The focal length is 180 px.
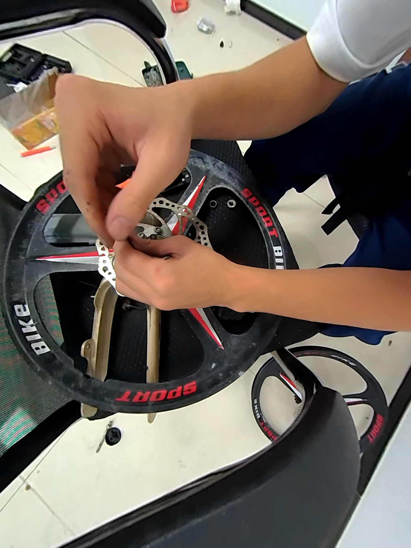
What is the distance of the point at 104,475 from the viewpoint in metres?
0.637

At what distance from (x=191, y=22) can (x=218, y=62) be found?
12.14 inches

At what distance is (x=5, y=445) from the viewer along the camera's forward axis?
0.223 meters

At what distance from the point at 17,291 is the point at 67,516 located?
0.795 metres

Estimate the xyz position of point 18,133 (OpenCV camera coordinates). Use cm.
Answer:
(-83.1, -62.5, 80.2)

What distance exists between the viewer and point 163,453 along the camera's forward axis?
0.692 meters

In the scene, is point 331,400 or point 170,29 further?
point 170,29

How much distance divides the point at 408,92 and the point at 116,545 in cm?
63.1

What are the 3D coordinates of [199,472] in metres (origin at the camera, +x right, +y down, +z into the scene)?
(-0.020, 0.660, 0.599)

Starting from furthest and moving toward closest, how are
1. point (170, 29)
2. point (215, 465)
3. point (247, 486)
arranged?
point (170, 29)
point (215, 465)
point (247, 486)

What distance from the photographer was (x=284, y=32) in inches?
40.62

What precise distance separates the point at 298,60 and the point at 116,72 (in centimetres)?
122.7

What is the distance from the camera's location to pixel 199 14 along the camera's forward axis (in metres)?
1.066

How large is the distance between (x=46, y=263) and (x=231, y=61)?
1.531 m

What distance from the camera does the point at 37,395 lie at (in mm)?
280

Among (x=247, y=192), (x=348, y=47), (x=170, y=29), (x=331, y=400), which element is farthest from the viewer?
(x=170, y=29)

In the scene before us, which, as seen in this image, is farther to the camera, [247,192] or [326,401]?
[247,192]

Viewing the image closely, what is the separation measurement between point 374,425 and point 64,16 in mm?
1129

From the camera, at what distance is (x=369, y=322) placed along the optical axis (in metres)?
0.200

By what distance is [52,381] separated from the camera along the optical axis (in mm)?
216

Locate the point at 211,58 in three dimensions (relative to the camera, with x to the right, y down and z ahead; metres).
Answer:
(0.037, -1.259, 1.055)

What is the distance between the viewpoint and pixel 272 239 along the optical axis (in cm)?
31.4

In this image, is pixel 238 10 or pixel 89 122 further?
pixel 238 10
